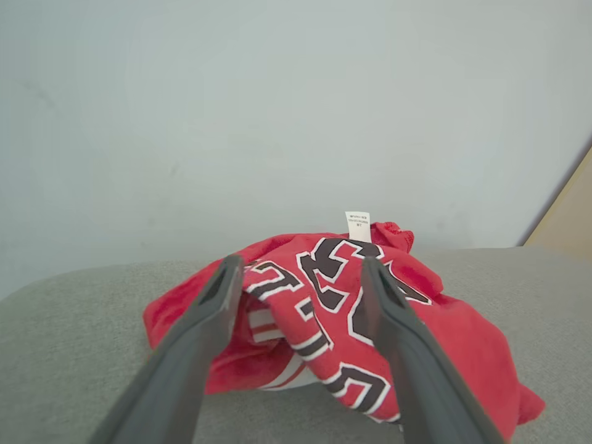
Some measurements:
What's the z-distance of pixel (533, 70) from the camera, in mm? 626 mm
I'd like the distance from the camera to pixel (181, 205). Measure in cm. 50.4 cm
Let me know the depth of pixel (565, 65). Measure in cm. 61.6 cm
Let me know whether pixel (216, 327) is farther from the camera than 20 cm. No
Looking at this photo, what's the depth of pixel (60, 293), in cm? 24.0 cm
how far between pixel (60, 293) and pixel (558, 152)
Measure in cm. 105.2 cm
